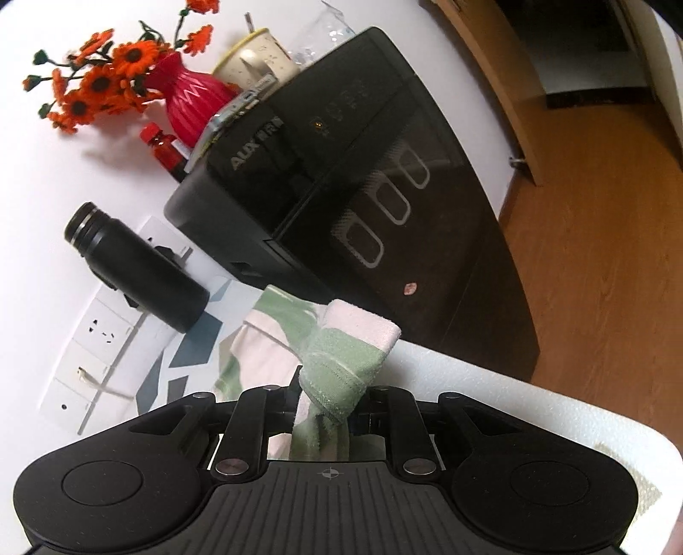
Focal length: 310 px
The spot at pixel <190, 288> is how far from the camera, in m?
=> 0.437
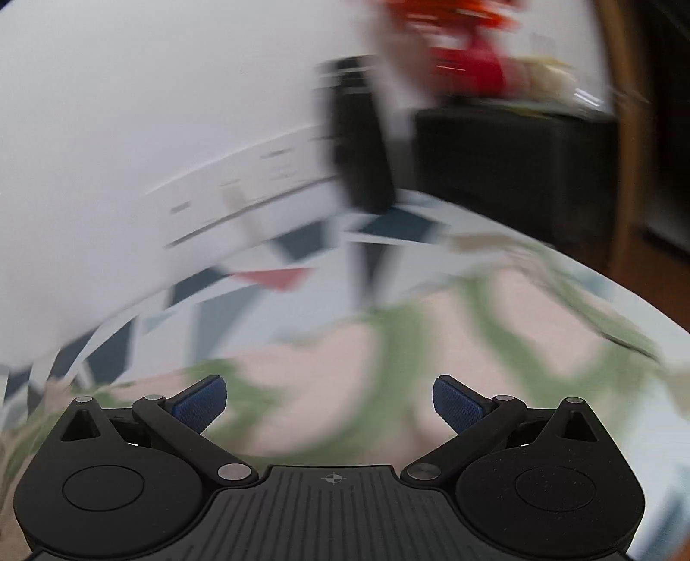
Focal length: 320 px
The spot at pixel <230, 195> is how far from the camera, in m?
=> 0.459
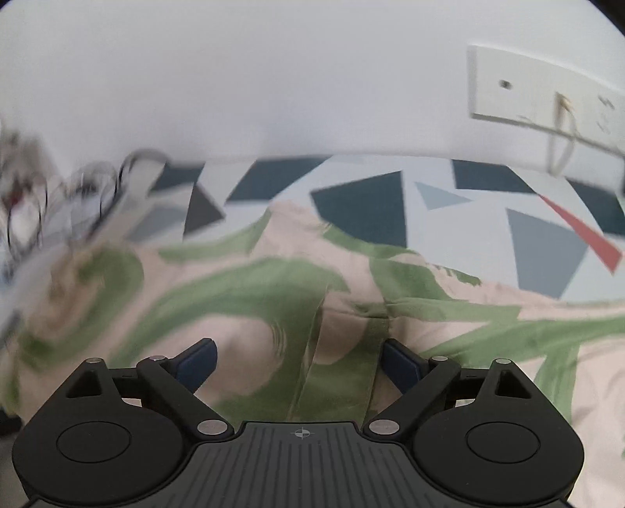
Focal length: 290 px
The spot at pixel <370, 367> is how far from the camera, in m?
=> 0.151
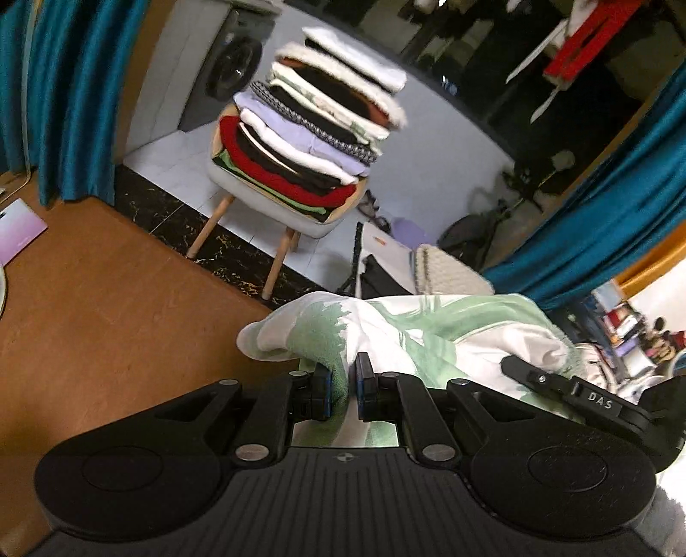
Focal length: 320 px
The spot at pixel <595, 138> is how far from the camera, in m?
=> 1.698
